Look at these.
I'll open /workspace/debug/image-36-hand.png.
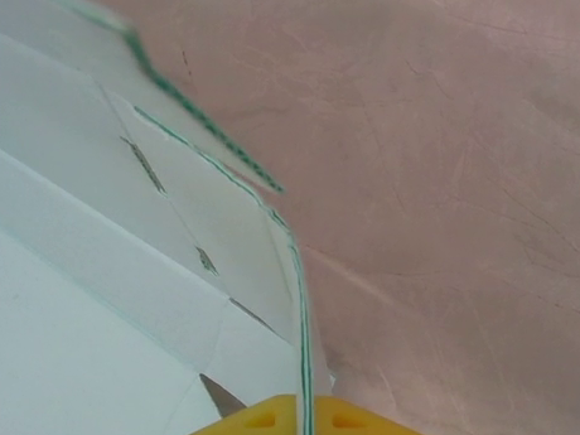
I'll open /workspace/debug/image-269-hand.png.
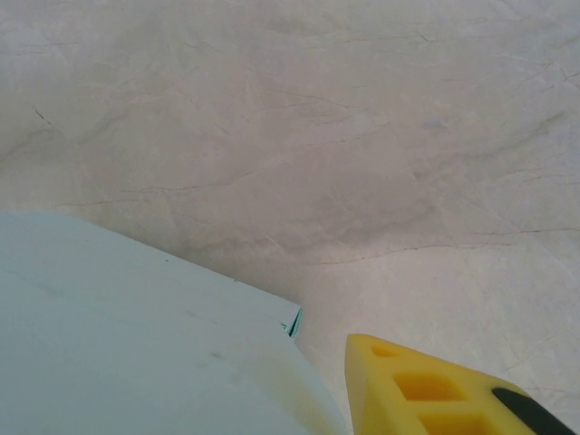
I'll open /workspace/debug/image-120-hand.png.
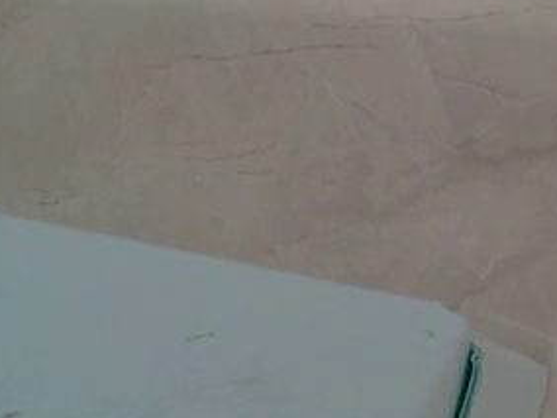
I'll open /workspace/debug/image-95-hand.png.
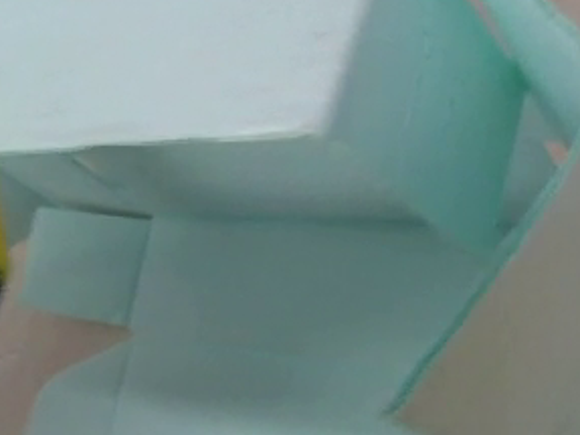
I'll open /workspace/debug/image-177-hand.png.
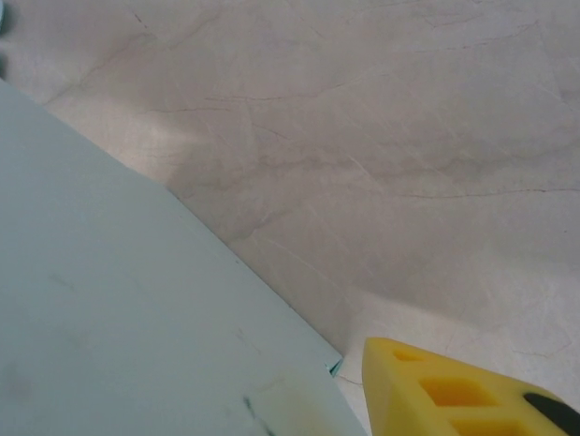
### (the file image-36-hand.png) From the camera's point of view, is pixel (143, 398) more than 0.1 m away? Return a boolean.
True

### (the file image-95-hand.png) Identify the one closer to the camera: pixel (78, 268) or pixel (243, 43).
It's pixel (243, 43).

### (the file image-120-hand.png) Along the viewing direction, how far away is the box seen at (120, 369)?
Maybe 0.111 m.

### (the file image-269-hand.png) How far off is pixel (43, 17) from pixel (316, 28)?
Best guess: 0.215 m.

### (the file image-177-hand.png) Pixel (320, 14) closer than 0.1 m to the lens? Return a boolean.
False

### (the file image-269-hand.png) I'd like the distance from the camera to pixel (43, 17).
Estimated at 0.277 m.

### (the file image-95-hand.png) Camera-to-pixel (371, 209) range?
0.204 m, roughly.

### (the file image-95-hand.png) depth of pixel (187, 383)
I'd say 0.239 m.

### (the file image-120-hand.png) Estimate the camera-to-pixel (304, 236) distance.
Around 0.220 m.

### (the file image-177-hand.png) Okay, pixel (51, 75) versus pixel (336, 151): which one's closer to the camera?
It's pixel (336, 151).

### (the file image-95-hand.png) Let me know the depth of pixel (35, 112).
Somewhere near 0.135 m.

